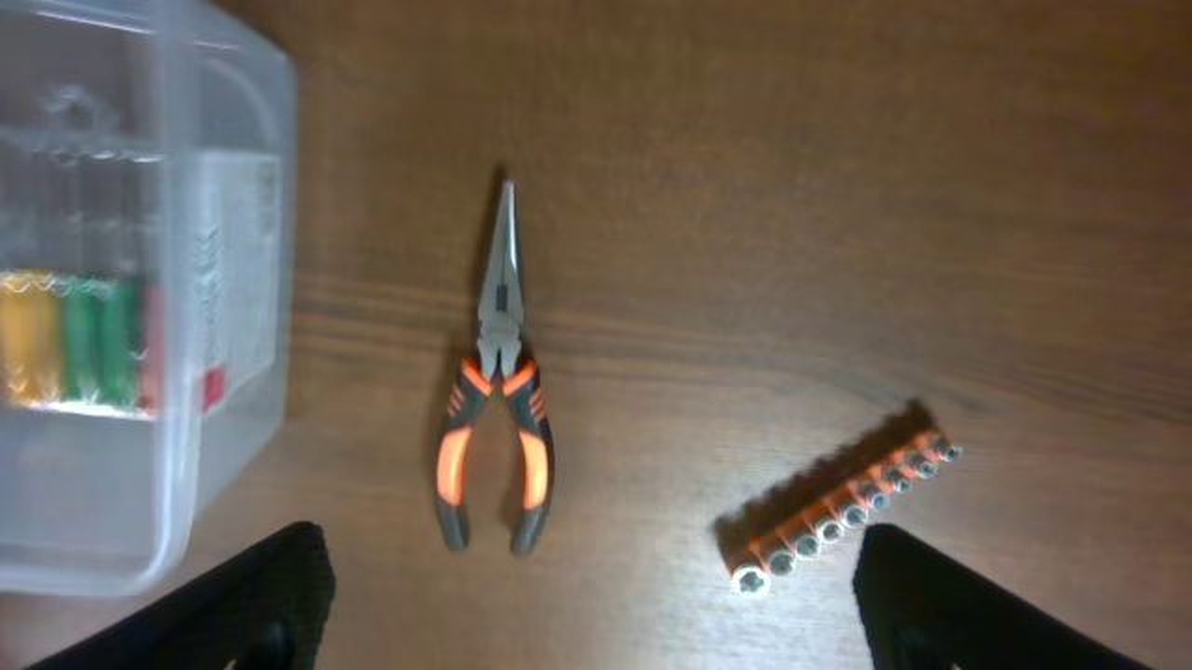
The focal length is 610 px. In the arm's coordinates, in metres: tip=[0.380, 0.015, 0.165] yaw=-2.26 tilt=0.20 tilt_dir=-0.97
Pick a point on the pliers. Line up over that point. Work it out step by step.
Pliers: at (503, 360)
Going straight down, the gripper lands at: (570, 317)
Gap right in the picture ~ -0.029 m
Gap up in the picture ~ -0.016 m
Picture right, in the arm's axes = (cos(yaw), sin(yaw)) = (cos(-2.26), sin(-2.26)) = (-0.636, -0.772)
Picture up, in the arm's axes = (-sin(yaw), cos(yaw)) = (0.772, -0.636)
Move = gap right * picture right + gap up * picture up = -0.029 * (-0.636, -0.772) + (-0.016) * (0.772, -0.636) = (0.006, 0.033) m
Target = tip + move = (0.380, 0.015) + (0.006, 0.033) = (0.386, 0.048) m
Distance to move = sqrt(0.006**2 + 0.033**2) = 0.034 m
Lined up already (within 0.02 m)? 0.034 >= 0.02, so no
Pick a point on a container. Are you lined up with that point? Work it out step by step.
Container: at (142, 270)
Going straight down, the gripper lands at: (570, 317)
Gap right in the picture ~ -0.181 m
Gap up in the picture ~ 0.020 m
Picture right, in the arm's axes = (cos(yaw), sin(yaw)) = (cos(-2.26), sin(-2.26)) = (-0.636, -0.772)
Picture up, in the arm's axes = (-sin(yaw), cos(yaw)) = (0.772, -0.636)
Move = gap right * picture right + gap up * picture up = -0.181 * (-0.636, -0.772) + 0.020 * (0.772, -0.636) = (0.131, 0.127) m
Target = tip + move = (0.380, 0.015) + (0.131, 0.127) = (0.511, 0.142) m
Distance to move = sqrt(0.131**2 + 0.127**2) = 0.182 m
Lined up (within 0.02 m)? 0.182 >= 0.02, so no
